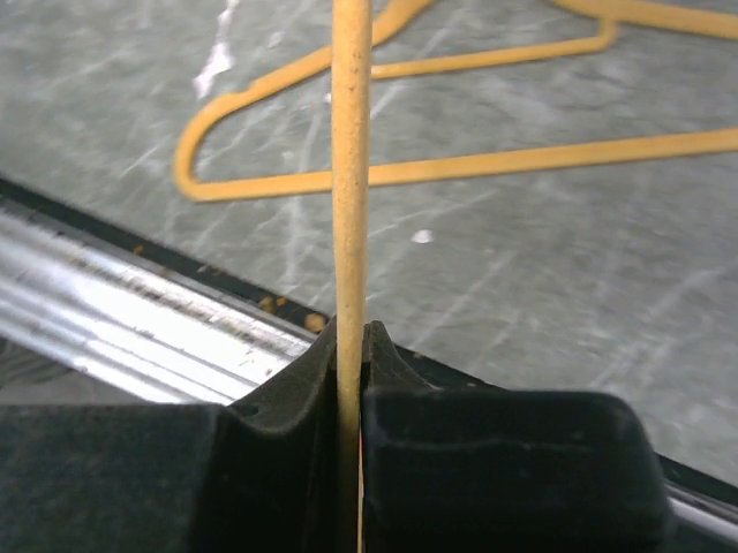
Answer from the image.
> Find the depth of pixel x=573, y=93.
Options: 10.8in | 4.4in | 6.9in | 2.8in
10.8in
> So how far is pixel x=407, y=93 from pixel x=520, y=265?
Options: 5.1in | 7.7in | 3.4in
5.1in
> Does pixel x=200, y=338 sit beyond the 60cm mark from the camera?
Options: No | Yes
No
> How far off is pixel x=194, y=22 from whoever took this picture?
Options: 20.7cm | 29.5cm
29.5cm
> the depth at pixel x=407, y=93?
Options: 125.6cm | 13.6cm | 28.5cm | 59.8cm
28.5cm
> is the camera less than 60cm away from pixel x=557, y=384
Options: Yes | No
Yes
